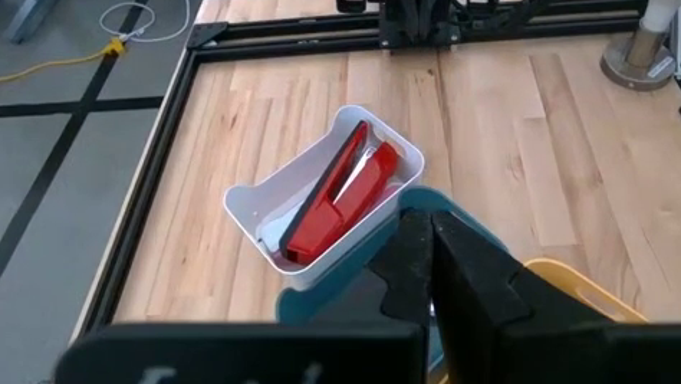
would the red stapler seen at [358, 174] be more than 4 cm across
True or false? True.
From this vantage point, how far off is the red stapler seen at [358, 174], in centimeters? It's 52 cm away.
